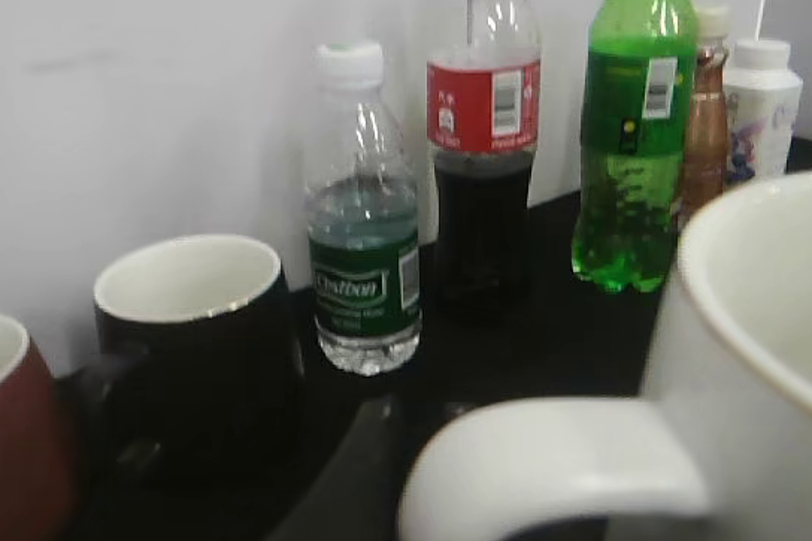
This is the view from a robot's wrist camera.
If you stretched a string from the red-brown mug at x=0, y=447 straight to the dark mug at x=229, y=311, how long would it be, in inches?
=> Roughly 3.2in.
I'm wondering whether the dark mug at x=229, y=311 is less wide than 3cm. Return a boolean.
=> false
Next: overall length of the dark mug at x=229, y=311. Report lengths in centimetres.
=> I'd say 9.9cm.
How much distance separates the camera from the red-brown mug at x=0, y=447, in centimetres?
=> I'd say 23.0cm.
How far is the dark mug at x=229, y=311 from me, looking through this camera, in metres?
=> It's 0.260m away.
